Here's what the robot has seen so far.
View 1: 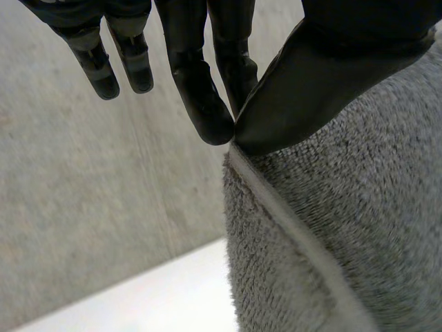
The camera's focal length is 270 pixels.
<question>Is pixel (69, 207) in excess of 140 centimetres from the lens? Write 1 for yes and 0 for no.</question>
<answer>0</answer>
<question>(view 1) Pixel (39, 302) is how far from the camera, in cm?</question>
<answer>It's roughly 55.5 centimetres from the lens.</answer>
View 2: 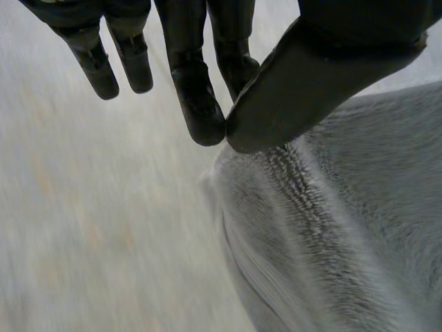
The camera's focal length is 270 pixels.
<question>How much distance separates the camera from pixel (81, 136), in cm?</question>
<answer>The camera is 54.7 centimetres from pixel (81, 136).</answer>
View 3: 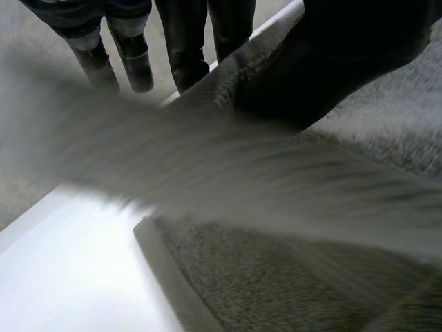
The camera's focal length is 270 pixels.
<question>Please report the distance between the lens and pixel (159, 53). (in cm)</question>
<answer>It's roughly 60.0 centimetres from the lens.</answer>
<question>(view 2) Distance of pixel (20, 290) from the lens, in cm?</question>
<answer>47.9 centimetres or so.</answer>
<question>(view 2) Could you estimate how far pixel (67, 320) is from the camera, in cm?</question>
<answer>It's 48.1 centimetres away.</answer>
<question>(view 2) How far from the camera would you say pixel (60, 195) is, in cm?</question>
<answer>The depth is 52.5 centimetres.</answer>
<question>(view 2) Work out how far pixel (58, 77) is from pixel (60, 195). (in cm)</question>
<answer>About 24.5 centimetres.</answer>
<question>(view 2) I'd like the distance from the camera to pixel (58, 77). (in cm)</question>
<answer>I'd estimate 56.1 centimetres.</answer>
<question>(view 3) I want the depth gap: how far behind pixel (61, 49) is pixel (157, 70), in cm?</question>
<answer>Around 10.7 centimetres, I think.</answer>
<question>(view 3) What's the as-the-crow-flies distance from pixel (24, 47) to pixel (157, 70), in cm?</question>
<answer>Around 24.1 centimetres, point to point.</answer>
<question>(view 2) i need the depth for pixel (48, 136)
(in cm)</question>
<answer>Around 54.1 centimetres.</answer>
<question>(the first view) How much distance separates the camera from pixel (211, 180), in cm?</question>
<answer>Estimated at 72.8 centimetres.</answer>
